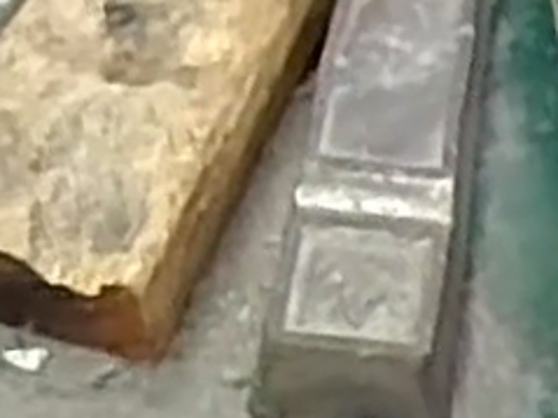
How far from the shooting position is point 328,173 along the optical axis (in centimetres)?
47.4

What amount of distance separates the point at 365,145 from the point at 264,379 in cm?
8.8

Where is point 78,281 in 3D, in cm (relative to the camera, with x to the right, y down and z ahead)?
(-5.8, 2.1, 44.7)

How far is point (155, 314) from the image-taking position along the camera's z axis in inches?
17.55

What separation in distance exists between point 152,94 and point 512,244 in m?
0.122

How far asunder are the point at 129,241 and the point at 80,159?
1.49 inches

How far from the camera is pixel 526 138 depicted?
1.709ft

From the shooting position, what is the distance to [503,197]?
1.634ft

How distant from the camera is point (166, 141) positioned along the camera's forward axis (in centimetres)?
46.6

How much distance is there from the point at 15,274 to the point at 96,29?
0.109 meters

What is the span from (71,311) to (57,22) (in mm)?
114

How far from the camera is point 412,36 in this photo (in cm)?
51.6

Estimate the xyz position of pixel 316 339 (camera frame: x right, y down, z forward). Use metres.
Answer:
(0.010, 0.036, 0.425)

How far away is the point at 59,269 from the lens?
17.65 inches

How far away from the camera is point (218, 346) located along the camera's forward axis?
46.5 centimetres

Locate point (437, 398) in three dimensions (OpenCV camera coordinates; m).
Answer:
(0.044, 0.053, 0.429)

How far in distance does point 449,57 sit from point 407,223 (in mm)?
72

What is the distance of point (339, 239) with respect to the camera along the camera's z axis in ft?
1.480
